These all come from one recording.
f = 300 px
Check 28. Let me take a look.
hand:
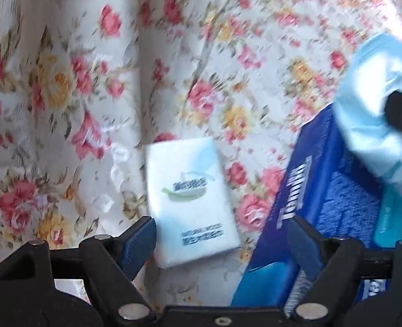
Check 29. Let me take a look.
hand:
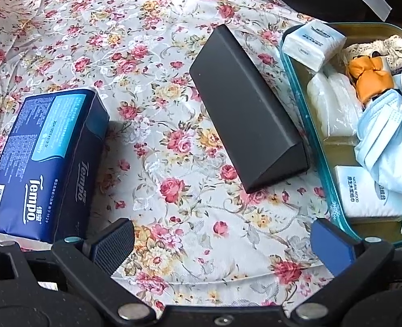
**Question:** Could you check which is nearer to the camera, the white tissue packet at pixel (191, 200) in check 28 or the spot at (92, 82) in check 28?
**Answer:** the spot at (92, 82) in check 28

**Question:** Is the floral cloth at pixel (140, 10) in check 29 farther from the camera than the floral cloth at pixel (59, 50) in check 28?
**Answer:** yes

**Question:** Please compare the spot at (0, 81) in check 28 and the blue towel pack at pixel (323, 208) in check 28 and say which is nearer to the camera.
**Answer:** the spot at (0, 81) in check 28

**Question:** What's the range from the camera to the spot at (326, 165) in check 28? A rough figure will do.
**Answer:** 7 inches

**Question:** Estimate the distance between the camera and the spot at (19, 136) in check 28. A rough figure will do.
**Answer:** 5 inches

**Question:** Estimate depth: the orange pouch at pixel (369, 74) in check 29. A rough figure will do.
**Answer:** 11 inches

